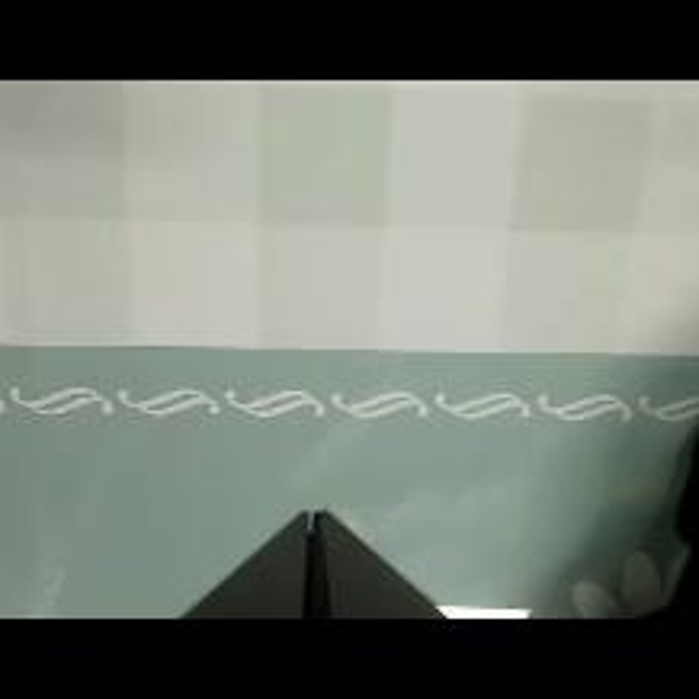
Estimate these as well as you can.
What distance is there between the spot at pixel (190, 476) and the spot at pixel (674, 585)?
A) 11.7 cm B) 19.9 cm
B)
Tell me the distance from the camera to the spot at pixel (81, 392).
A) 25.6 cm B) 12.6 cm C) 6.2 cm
A)
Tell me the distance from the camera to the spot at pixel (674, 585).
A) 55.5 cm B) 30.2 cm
B)
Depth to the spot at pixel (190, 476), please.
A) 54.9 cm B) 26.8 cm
B)
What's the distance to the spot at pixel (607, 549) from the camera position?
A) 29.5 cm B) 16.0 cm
A)
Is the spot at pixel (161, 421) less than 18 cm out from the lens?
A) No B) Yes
A)
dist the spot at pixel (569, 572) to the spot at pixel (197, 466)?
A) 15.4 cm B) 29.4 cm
A)
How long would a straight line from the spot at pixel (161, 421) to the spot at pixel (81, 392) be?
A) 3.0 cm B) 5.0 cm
A)
